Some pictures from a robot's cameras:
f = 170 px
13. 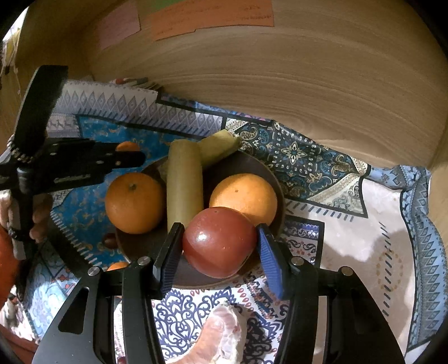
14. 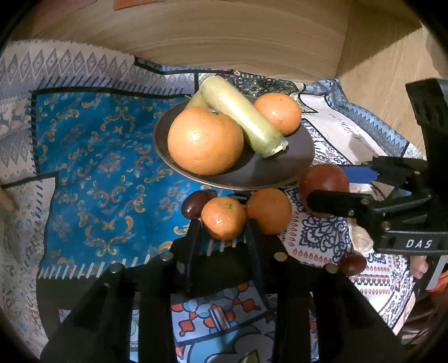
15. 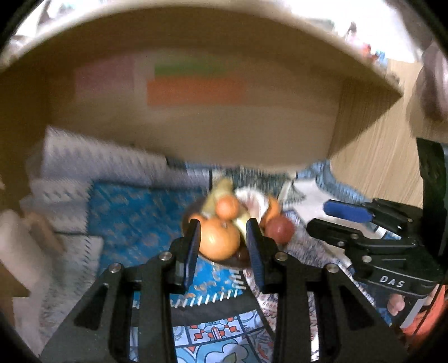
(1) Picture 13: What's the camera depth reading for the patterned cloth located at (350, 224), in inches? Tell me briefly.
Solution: The camera is 6.6 in from the patterned cloth located at (350, 224).
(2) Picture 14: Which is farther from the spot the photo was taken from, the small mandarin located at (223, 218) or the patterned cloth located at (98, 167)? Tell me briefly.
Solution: It would be the patterned cloth.
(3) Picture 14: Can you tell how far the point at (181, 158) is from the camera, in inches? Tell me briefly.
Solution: It's 5.1 in away.
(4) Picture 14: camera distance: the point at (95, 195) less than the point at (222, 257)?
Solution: Nope
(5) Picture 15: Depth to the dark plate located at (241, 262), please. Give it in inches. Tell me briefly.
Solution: I'd say 9.2 in.
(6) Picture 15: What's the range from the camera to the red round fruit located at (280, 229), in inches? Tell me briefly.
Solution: Somewhere near 9.8 in.
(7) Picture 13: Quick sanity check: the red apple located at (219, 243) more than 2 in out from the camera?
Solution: Yep
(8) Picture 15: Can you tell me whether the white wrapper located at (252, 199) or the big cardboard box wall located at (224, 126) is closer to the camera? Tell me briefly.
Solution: The white wrapper, by the look of it.
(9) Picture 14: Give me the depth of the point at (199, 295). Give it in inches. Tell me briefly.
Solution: Around 3.8 in.
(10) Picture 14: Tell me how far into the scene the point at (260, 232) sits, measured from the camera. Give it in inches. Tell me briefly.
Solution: 3.9 in from the camera.
